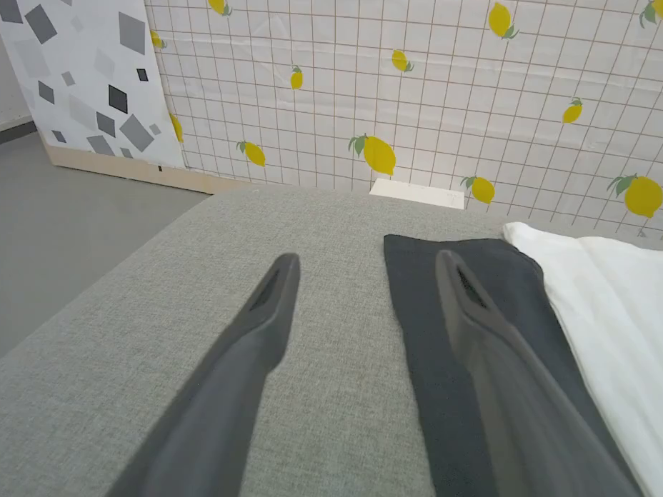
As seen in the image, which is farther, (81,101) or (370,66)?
(81,101)

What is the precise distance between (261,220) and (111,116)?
0.97 meters

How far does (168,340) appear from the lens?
0.22 m

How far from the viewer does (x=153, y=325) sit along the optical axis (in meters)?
0.23

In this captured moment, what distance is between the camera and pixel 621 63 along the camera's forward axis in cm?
59.3

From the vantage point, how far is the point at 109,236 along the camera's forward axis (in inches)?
37.83

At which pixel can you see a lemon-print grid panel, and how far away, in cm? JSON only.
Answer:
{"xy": [441, 87], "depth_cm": 72.0}

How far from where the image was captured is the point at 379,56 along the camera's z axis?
72.4cm

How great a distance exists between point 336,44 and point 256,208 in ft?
1.80

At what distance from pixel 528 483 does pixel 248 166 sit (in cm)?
100.9

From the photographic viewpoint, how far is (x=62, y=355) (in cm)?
21.6

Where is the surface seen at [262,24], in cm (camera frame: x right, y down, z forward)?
(-15.1, -49.0, 76.0)

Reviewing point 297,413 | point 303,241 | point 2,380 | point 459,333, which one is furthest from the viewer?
point 303,241

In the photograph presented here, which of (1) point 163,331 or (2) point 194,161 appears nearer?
(1) point 163,331

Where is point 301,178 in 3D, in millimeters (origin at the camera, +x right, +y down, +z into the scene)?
(-83, -190, 956)

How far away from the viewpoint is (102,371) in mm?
206

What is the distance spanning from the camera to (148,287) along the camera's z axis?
0.27 m

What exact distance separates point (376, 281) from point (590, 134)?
703mm
